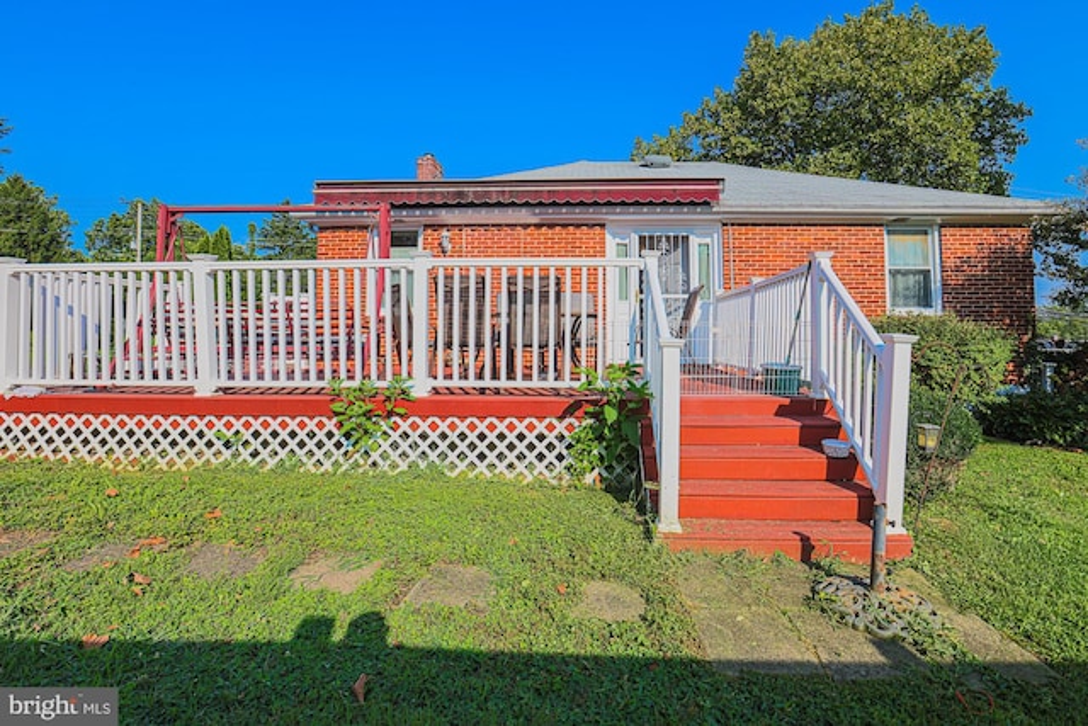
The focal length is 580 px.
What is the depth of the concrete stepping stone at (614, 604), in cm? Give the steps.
Edge pixels: (581, 595), (644, 609)
Real size ~ 29.4 cm
Size in the image = sqrt((644 - 581)**2 + (609 - 595)**2) = 65 px
Depth = focal length * real size / size in the image = 580 * 29.4 / 65 = 262.3 cm
